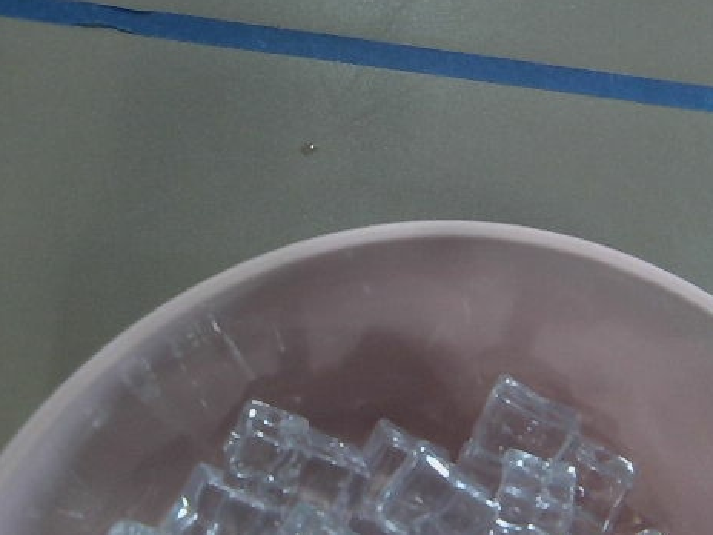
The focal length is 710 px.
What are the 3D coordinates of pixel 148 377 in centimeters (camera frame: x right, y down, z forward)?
(-4.4, 2.3, 15.0)

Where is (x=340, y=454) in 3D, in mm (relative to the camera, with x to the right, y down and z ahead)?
(-4, 52, 199)

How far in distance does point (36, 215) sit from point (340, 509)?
0.138m

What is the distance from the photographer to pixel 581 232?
0.818 ft

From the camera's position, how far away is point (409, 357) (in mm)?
196

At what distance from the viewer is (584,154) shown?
25.5cm

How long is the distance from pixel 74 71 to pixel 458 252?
6.55 inches

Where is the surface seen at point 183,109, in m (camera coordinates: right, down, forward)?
(-0.060, -0.055, 0.247)

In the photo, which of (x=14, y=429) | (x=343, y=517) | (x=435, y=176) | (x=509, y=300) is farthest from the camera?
(x=435, y=176)

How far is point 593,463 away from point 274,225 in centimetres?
12.5

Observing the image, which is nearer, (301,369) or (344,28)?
(301,369)

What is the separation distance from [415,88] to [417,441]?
12.5cm

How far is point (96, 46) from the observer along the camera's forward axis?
0.249 metres

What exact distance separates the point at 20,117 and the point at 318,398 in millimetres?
141

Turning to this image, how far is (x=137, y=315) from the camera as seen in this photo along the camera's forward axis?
232 mm

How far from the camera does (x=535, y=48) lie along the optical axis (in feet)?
0.859

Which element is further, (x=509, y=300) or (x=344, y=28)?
(x=344, y=28)

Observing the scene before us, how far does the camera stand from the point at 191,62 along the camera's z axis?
9.86 inches

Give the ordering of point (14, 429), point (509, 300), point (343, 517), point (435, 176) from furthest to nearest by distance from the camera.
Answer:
point (435, 176) → point (14, 429) → point (343, 517) → point (509, 300)

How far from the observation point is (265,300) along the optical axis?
5.99 inches

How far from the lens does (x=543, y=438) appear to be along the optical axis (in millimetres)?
200

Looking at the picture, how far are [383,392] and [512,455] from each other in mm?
40

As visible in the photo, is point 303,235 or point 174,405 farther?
point 303,235
